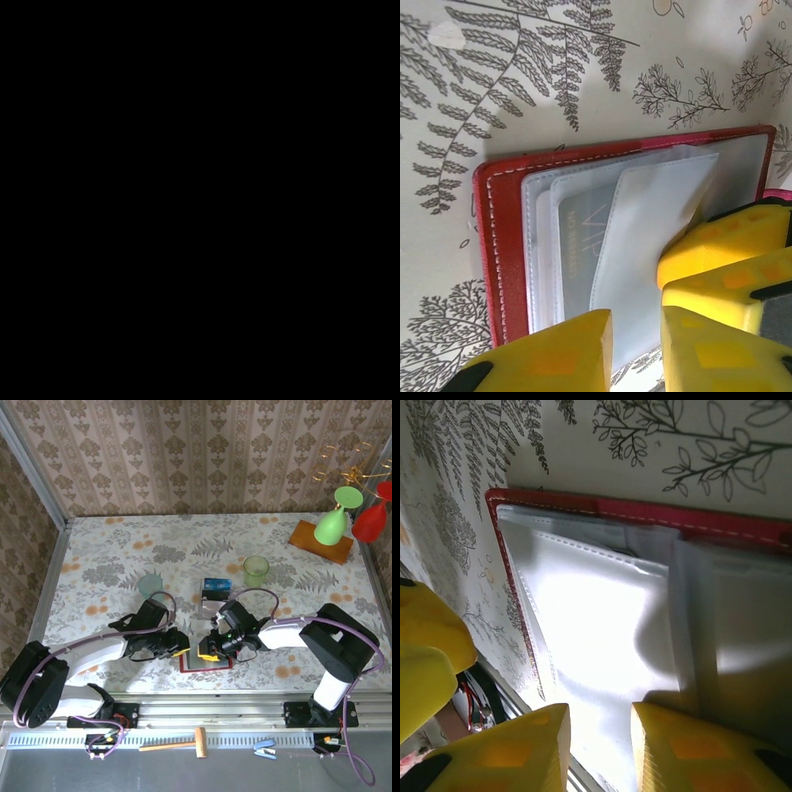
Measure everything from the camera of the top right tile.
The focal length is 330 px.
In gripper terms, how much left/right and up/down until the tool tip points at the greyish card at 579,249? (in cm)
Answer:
About 2.0 centimeters left and 0.7 centimeters up.
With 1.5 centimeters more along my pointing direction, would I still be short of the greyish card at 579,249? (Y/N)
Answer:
Y
